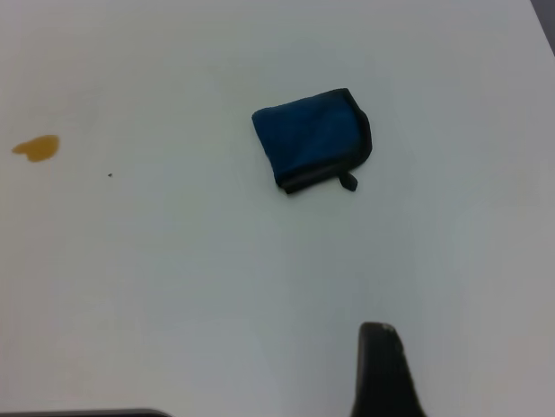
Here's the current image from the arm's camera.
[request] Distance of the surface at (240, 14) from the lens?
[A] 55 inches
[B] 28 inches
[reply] B
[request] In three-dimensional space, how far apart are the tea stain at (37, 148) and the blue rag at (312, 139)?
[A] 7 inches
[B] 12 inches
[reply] B
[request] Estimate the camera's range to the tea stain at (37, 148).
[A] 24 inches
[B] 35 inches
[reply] A
